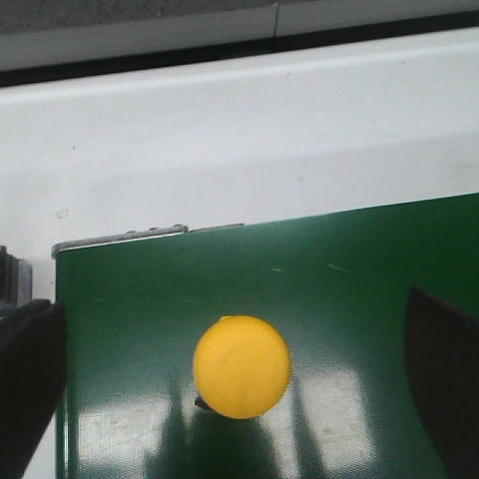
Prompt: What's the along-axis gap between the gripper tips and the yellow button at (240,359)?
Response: 4.2 centimetres in the pointing direction.

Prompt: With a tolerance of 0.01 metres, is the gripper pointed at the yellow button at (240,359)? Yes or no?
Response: No.

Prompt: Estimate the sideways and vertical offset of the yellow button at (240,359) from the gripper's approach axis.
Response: The gripper should go 0.3 centimetres to the right and 3.1 centimetres down.

